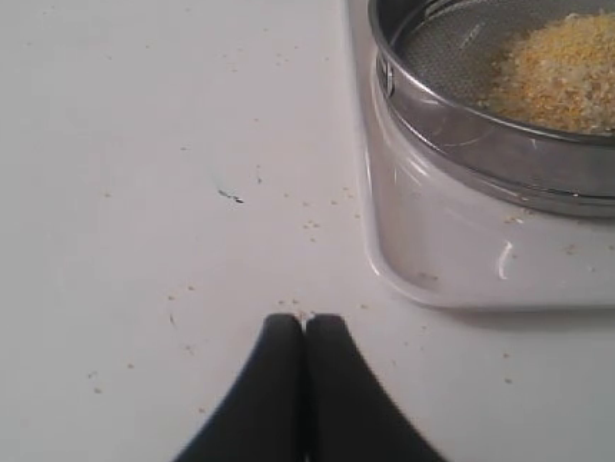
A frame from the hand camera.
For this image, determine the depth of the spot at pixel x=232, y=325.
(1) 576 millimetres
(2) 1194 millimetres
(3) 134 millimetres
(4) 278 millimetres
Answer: 4
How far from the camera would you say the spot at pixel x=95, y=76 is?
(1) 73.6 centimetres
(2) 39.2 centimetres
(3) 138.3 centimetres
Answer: 2
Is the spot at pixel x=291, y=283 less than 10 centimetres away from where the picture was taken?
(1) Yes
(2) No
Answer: 2
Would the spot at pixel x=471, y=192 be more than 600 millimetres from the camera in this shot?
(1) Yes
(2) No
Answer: 2
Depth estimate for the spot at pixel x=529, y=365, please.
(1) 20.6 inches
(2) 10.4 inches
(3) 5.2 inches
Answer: 2
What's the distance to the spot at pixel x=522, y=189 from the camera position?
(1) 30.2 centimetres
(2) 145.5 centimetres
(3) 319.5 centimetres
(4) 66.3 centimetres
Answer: 1
